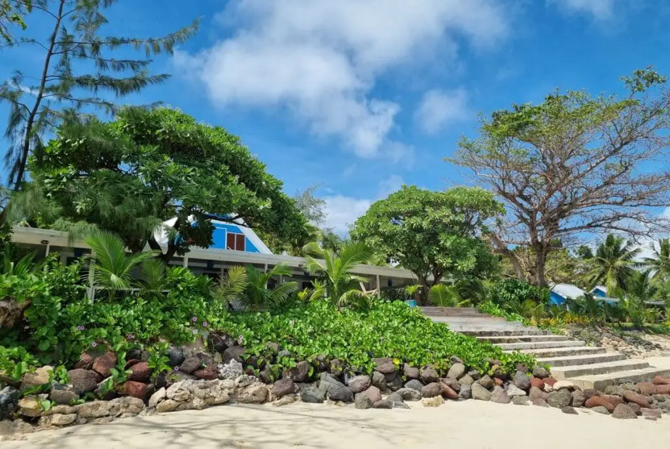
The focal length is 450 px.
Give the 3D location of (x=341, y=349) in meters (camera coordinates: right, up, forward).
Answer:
(0.12, -2.11, 7.55)

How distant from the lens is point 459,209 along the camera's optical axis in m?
16.9

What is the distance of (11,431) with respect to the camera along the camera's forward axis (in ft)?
14.3

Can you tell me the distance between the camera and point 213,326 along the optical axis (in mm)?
7184

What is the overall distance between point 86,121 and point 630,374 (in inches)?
449

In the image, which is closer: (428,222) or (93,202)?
(93,202)

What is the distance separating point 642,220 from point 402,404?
15963mm

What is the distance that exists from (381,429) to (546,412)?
2.98m

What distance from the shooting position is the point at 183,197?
8.30 metres

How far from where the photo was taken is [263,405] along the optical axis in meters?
6.08

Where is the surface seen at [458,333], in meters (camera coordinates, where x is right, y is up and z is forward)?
(2.72, -2.39, 9.79)

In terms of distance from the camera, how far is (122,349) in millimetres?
5891

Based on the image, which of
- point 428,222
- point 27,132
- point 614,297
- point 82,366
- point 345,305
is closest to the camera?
point 82,366

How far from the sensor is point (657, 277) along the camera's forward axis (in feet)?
104

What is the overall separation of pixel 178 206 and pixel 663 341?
20341mm

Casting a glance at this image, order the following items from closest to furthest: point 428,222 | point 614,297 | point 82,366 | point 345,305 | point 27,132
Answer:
point 82,366 → point 27,132 → point 345,305 → point 428,222 → point 614,297

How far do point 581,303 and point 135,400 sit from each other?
1822 cm

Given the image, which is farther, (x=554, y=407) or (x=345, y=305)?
(x=345, y=305)

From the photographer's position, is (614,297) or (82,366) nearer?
(82,366)

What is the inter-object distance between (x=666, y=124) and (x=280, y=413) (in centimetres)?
1762

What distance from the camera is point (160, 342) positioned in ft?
20.6

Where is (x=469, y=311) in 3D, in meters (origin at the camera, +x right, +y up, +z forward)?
(4.17, -2.69, 13.88)

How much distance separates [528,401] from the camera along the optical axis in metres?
7.26
